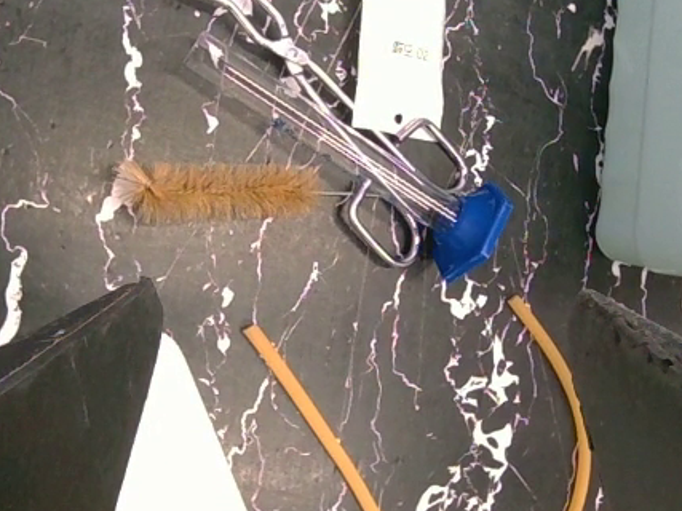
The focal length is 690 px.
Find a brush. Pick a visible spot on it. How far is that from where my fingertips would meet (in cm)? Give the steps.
Where the fingertips would meet: at (358, 301), depth ≈ 14.9 cm
Brush: at (168, 192), depth ≈ 29.1 cm
Forward = object depth - fingertip depth = 29.1 - 14.9 = 14.2 cm
Right of the fingertips ≈ -8.2 cm
Down from the fingertips ≈ -2.9 cm
Distance = √(forward² + right² + down²) = √(14.2² + (-8.2)² + (-2.9)²) = 16.7 cm
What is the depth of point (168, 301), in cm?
31.6
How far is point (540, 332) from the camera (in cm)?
40.4
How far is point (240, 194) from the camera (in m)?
0.310
